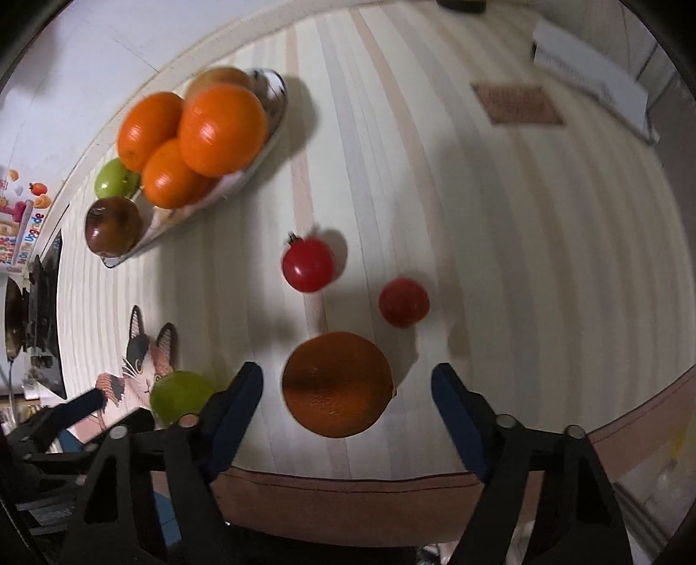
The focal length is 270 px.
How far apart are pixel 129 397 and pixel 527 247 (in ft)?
1.32

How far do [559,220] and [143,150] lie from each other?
33.0cm

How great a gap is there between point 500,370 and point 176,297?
0.25 m

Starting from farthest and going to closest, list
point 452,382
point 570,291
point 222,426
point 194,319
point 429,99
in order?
point 194,319, point 429,99, point 570,291, point 452,382, point 222,426

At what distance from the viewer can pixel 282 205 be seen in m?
0.18

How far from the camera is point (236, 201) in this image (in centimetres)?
19.1

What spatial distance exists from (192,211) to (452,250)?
19.2cm

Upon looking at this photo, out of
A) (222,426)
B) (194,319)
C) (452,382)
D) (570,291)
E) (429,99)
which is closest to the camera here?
(222,426)

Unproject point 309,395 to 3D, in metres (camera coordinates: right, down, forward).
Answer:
(-0.016, 0.043, 0.110)

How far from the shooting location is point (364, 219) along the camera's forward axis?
16.4 centimetres

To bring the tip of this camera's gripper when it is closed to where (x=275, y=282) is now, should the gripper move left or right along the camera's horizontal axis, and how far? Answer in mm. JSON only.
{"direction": "left", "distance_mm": 49}

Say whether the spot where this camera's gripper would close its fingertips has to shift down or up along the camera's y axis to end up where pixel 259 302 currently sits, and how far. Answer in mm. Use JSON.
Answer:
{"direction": "up", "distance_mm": 32}

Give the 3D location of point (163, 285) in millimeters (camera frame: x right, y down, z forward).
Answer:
(-169, -9, 207)

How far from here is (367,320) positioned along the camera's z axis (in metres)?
0.16

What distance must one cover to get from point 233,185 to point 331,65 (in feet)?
0.51

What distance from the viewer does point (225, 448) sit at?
0.07m

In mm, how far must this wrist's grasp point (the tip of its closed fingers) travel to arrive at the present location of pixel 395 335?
39

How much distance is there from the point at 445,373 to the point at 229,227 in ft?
0.59

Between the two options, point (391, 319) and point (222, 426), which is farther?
point (391, 319)

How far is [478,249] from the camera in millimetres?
145

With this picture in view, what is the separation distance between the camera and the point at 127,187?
0.21 m

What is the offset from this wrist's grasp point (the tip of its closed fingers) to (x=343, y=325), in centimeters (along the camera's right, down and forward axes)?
(-0.3, -1.8, 3.3)

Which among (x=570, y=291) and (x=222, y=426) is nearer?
(x=222, y=426)

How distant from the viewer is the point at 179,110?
0.16 meters

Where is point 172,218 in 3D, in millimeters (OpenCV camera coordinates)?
(-155, -69, 197)

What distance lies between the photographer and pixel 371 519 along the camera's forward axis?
145mm

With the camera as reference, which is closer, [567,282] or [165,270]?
[567,282]
